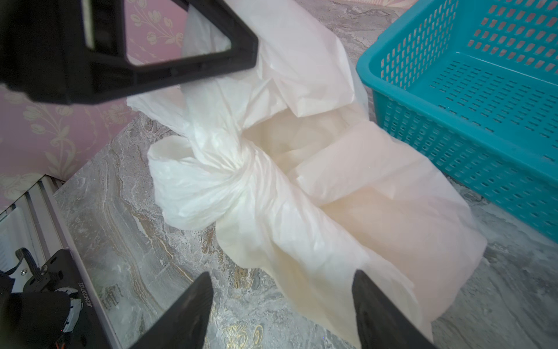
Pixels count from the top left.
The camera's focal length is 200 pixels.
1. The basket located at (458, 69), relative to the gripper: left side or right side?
right
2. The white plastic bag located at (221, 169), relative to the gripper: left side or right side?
left
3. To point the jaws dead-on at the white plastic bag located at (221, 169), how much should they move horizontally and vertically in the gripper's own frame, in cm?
3.3 cm to the left and 4.1 cm up
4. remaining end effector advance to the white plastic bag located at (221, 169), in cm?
3.4 cm
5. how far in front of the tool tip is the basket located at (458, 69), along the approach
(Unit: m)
0.296 m
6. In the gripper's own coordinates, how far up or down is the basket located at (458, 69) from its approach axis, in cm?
8.4 cm up
